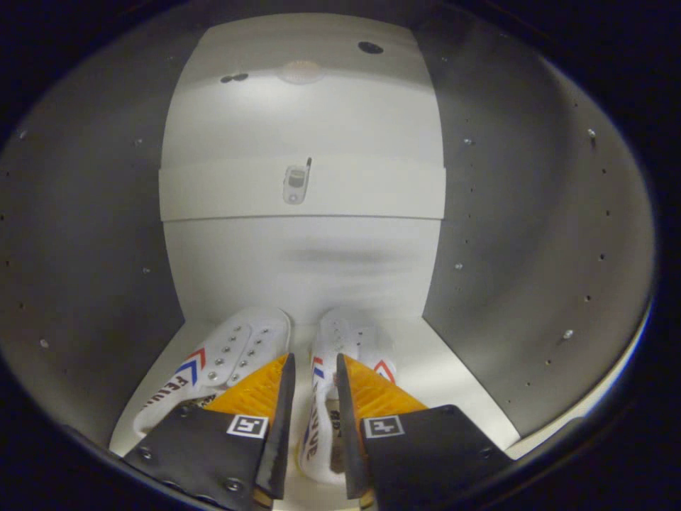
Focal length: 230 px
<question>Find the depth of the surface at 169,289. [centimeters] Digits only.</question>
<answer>22.7</answer>
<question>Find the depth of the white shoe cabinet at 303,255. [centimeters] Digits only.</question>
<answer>25.1</answer>
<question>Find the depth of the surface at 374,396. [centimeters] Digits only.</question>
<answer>8.8</answer>
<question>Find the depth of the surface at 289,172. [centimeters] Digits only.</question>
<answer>21.8</answer>
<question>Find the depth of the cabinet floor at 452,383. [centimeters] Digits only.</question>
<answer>17.9</answer>
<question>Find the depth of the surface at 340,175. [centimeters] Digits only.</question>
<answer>22.7</answer>
